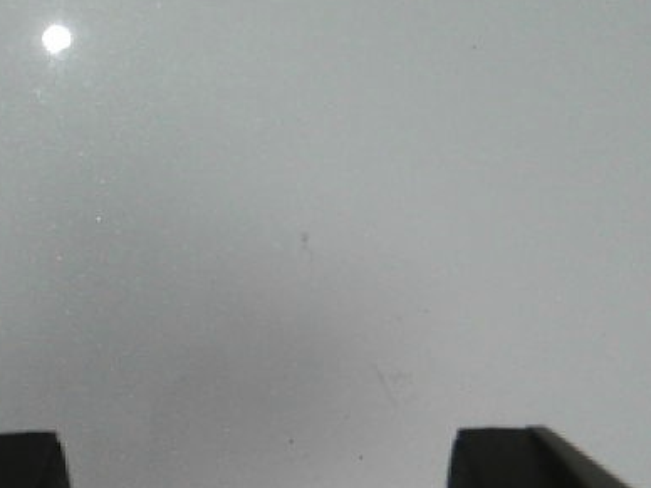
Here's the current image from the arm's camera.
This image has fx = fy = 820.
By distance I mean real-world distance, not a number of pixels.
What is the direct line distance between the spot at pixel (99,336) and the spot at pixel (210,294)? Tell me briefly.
Straight line: 4.4 centimetres.
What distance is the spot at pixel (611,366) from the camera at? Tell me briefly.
31.4 centimetres, roughly.
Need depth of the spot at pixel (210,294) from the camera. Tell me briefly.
Around 30.9 centimetres.
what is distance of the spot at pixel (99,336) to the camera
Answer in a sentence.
I'd estimate 30.1 centimetres.
